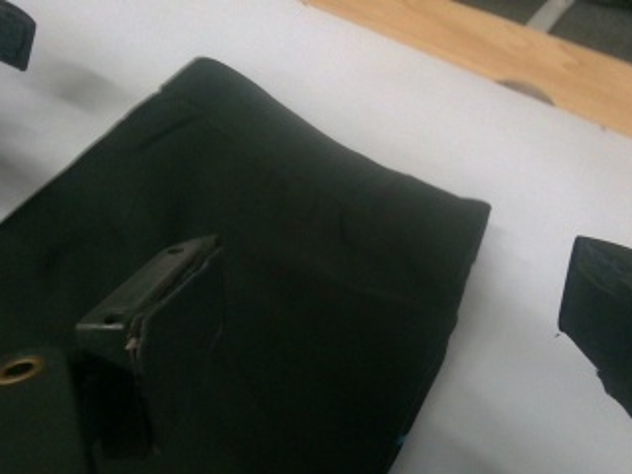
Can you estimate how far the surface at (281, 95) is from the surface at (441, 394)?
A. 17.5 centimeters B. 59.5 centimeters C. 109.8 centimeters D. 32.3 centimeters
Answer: A.
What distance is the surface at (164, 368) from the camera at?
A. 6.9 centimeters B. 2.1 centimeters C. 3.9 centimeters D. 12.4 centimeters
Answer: A.
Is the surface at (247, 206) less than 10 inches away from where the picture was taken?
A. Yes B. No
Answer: A.
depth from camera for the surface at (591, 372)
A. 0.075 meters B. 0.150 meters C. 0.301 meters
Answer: B.
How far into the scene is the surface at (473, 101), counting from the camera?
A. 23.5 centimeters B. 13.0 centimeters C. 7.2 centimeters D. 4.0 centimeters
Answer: A.
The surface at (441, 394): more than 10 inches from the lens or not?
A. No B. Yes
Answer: A.
